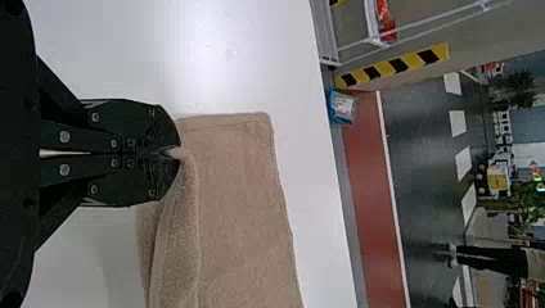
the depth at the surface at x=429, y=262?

3.68 meters.

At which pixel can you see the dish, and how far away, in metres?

I can't spot any dish.

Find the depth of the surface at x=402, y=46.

1.82 meters.

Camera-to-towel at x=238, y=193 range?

0.38 meters.

